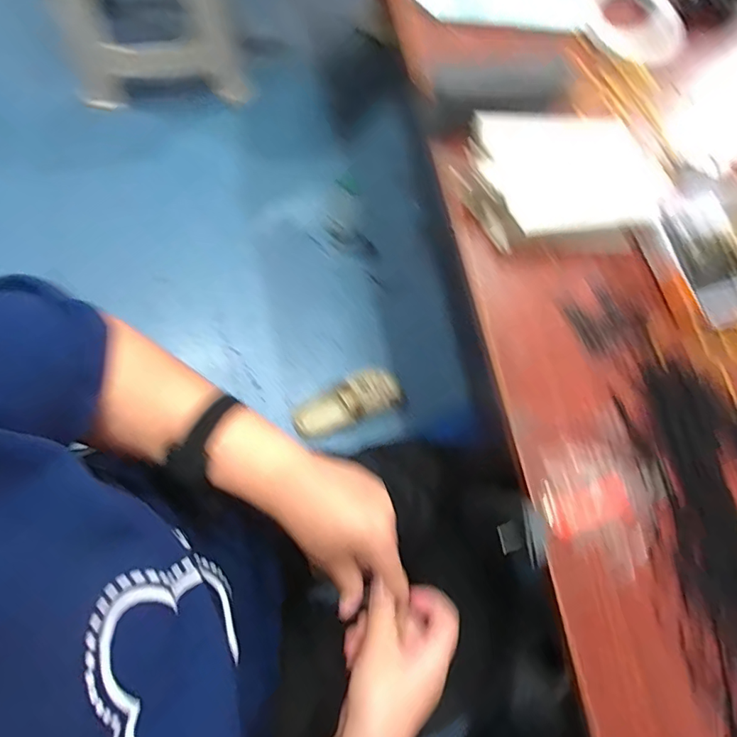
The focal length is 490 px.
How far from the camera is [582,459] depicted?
377 mm

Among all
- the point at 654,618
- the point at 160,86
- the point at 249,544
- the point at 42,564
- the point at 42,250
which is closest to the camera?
the point at 42,564

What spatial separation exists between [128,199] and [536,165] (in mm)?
1240

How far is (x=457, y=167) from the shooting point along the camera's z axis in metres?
0.428

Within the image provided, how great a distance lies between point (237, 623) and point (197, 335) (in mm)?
1015

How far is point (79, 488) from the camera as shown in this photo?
217 millimetres

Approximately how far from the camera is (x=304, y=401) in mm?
1108

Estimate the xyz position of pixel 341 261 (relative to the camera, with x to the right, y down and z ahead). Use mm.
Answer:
(-71, -286, 1304)

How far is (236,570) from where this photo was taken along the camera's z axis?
17.68 inches

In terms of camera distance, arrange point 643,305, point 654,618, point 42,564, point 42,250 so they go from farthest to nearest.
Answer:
point 42,250 > point 643,305 > point 654,618 > point 42,564

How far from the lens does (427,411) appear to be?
1334mm

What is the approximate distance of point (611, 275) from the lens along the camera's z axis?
0.426m

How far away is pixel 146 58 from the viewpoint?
116.7cm

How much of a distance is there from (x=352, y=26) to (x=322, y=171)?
335 millimetres

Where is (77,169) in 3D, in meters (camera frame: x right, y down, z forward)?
(-0.776, -0.532, 1.300)

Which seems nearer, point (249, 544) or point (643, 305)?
point (643, 305)

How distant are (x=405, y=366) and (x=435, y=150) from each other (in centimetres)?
94.2

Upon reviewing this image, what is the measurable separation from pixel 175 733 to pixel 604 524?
0.310 m

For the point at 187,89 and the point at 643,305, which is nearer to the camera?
the point at 643,305

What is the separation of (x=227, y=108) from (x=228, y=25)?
17.6 cm

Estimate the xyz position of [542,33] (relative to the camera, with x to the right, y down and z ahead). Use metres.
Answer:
(0.174, -0.336, 0.488)

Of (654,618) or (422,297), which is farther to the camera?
(422,297)

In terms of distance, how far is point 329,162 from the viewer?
49.45 inches
